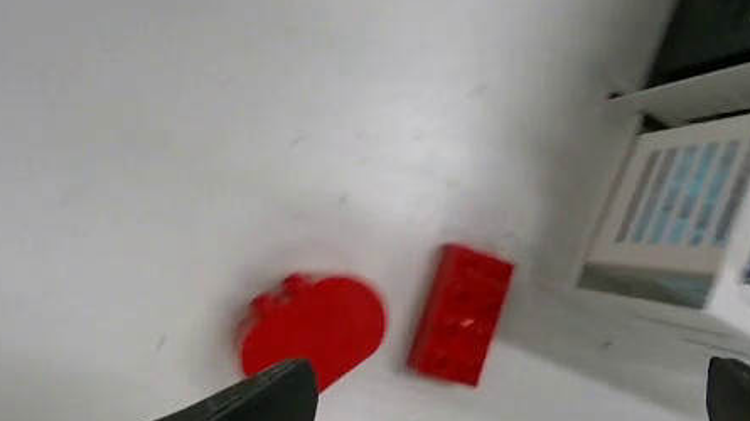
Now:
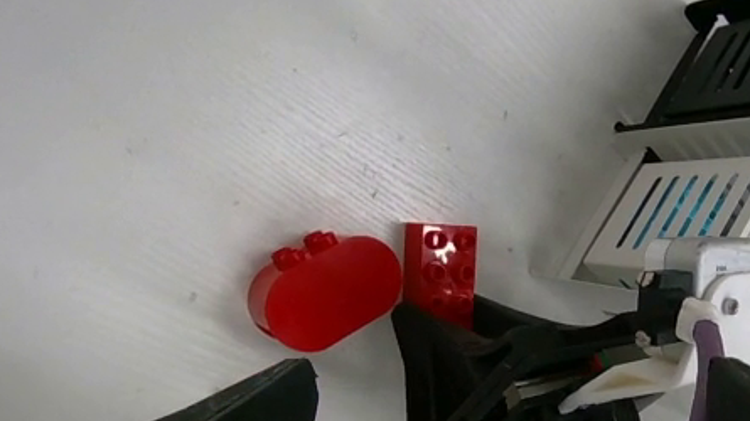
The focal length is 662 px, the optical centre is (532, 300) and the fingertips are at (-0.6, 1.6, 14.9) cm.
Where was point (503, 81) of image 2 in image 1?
[469, 68]
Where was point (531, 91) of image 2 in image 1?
[503, 73]
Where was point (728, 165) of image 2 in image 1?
[729, 128]
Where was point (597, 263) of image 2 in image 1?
[601, 263]
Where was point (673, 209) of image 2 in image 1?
[674, 189]
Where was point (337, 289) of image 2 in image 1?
[318, 331]
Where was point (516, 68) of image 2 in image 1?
[481, 49]
